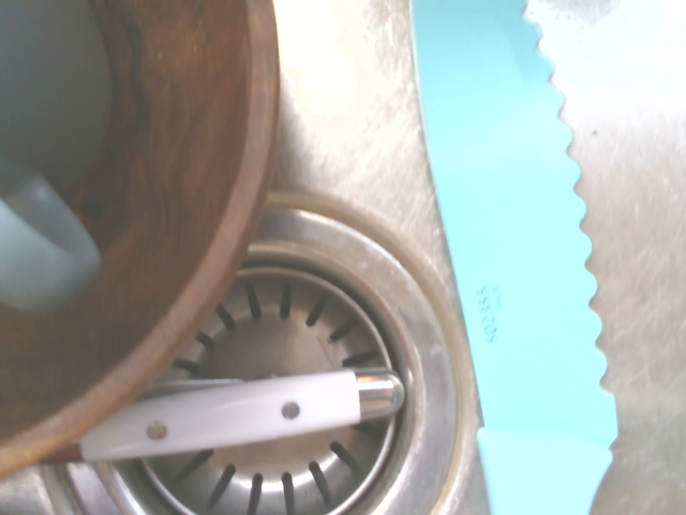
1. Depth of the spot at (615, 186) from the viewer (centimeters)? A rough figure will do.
approximately 19 centimeters
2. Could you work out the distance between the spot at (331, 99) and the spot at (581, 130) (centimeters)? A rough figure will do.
approximately 7 centimeters
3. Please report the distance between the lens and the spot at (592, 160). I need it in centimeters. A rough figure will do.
approximately 19 centimeters
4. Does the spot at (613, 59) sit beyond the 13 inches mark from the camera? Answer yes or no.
no
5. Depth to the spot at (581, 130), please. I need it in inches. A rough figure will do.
approximately 7 inches
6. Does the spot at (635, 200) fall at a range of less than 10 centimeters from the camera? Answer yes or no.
no
